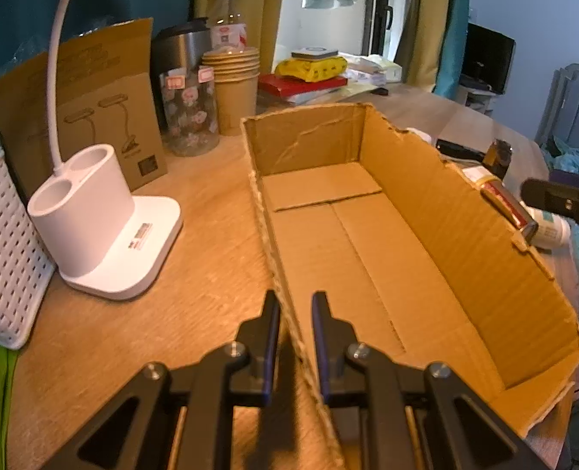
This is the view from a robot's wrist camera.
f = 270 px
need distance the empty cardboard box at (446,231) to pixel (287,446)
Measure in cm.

16.6 centimeters.

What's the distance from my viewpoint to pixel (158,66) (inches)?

10.5 inches.

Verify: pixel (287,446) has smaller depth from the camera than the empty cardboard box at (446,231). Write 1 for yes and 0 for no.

1

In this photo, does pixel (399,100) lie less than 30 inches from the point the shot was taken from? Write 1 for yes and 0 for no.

1

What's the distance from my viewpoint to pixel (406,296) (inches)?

6.3 inches.

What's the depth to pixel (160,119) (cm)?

31.0 centimeters.

